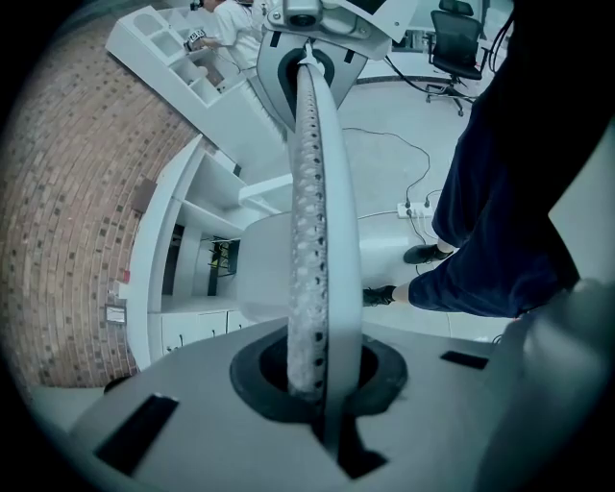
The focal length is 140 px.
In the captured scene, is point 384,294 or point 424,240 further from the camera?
point 424,240

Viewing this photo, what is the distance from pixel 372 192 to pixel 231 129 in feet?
4.20

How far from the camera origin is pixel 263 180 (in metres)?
1.27

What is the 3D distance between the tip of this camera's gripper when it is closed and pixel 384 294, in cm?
63.7

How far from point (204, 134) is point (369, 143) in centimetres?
146.9

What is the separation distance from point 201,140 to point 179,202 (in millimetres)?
333

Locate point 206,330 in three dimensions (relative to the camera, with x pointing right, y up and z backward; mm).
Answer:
(-521, -438, -577)

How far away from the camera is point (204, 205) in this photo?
101.2cm

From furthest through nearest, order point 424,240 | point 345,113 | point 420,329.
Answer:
point 345,113 > point 424,240 > point 420,329

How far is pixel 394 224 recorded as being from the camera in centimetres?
78.1

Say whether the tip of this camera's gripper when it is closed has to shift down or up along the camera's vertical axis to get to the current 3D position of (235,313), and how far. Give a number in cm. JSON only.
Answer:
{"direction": "down", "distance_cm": 37.4}

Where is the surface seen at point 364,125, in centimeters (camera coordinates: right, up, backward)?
(49.1, 105.2, -102.9)

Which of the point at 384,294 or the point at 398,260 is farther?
the point at 398,260

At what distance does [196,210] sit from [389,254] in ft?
3.46

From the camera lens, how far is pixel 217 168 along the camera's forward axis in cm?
71.6

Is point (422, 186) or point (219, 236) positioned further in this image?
point (219, 236)

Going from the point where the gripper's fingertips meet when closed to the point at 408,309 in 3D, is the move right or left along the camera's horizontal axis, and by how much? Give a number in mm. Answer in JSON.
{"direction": "right", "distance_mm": 524}

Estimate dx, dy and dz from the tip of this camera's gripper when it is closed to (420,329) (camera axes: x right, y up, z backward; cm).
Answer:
(58.5, -40.4, -48.5)

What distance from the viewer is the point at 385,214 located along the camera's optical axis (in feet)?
2.66

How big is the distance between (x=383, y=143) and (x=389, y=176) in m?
0.34

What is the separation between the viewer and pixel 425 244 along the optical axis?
694mm

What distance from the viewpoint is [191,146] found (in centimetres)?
51.4

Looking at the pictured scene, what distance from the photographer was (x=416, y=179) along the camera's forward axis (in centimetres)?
78.9

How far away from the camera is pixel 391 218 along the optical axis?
79.4 centimetres

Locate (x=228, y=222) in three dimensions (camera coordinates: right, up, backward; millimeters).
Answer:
(-475, 125, -781)

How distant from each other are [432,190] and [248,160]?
65.88 inches

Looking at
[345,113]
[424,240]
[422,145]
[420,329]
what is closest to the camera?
[420,329]
